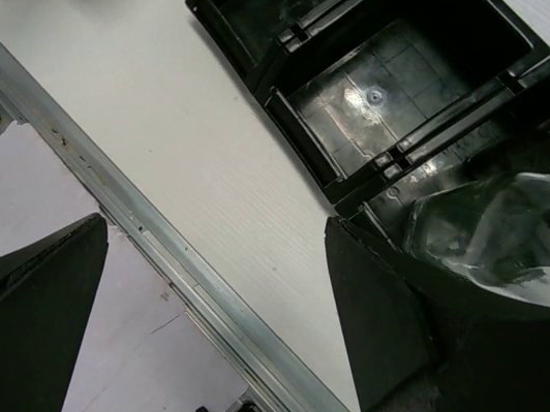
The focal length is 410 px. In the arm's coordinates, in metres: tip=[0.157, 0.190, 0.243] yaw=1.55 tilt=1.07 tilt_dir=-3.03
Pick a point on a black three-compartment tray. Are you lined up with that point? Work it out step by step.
Black three-compartment tray: pixel (390, 65)
Going straight down, the gripper lands at: (287, 237)
Gap right in the picture ≈ 0.098 m
Gap up in the picture ≈ 0.155 m
Picture right, in the arm's axes = (cos(yaw), sin(yaw)) = (cos(1.55), sin(1.55)) = (0.021, 1.000)
Picture up, in the arm's axes = (-sin(yaw), cos(yaw)) = (-1.000, 0.021)
Move = gap right * picture right + gap up * picture up = 0.098 * (0.021, 1.000) + 0.155 * (-1.000, 0.021) = (-0.153, 0.101) m
New position = tip + move = (0.157, 0.190) + (-0.153, 0.101) = (0.004, 0.291) m
Length of the move = sqrt((-0.153)^2 + 0.101^2) = 0.183 m
Lined up (within 0.02 m)? 0.183 >= 0.02, so no
